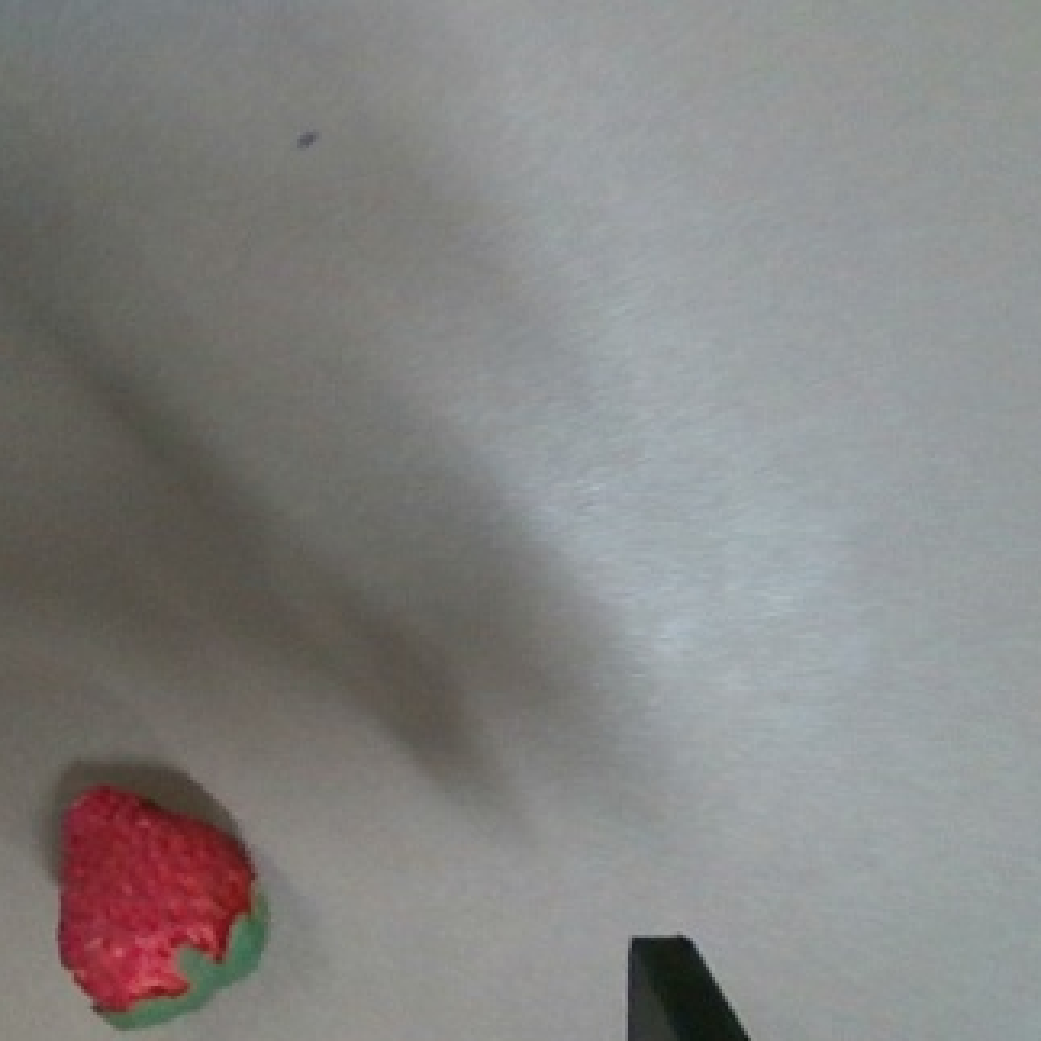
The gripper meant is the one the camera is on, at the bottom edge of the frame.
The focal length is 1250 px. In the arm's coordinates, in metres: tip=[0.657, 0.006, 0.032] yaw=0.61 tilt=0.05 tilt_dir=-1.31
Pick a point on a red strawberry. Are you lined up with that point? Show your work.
Red strawberry: at (165, 920)
Spot straight below the gripper: (280, 904)
Error right in the image ≈ -0.015 m
Error up in the image ≈ 0.004 m
Image right, in the arm's axes = (cos(yaw), sin(yaw)) = (cos(0.61), sin(0.61)) = (0.820, 0.573)
Image up, in the arm's axes = (-sin(yaw), cos(yaw)) = (-0.573, 0.820)
Move = error right * image right + error up * image up = -0.015 * (0.820, 0.573) + 0.004 * (-0.573, 0.820) = (-0.015, -0.005) m
Target = tip + move = (0.657, 0.006) + (-0.015, -0.005) = (0.642, 0.001) m
Distance to move = sqrt((-0.015)^2 + (-0.005)^2) = 0.016 m
Lined up (within 0.02 m)? 0.016 < 0.02, so yes
